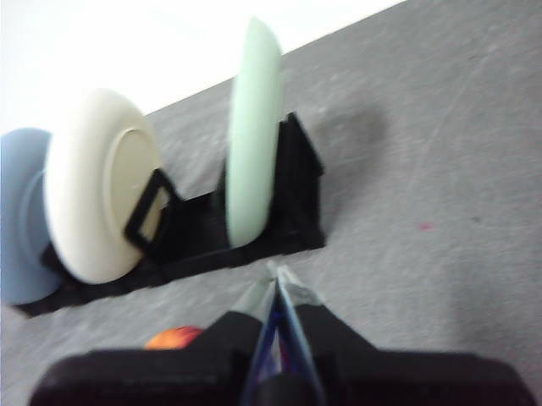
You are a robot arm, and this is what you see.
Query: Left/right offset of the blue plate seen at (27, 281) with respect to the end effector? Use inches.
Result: left 10.2 in
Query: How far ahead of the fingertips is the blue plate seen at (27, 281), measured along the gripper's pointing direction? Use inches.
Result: 8.9 in
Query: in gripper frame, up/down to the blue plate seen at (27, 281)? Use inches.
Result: down 5.9 in
